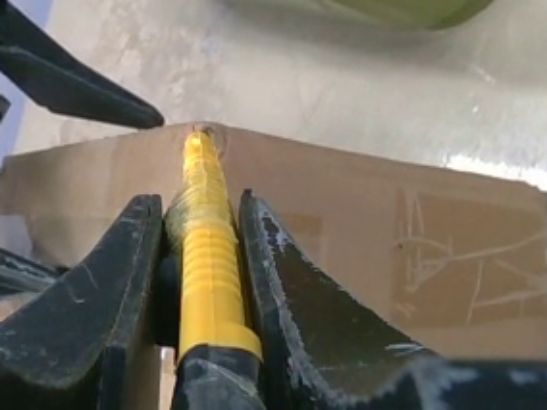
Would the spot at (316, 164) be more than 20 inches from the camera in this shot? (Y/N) N
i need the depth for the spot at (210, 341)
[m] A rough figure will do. It's roughly 0.09 meters from the lens.
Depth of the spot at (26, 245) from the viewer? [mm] About 337 millimeters from the camera.
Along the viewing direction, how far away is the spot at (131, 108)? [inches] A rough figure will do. It's roughly 12 inches from the lens.
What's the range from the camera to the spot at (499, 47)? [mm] Approximately 430 millimeters.
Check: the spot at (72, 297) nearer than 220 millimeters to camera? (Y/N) Y
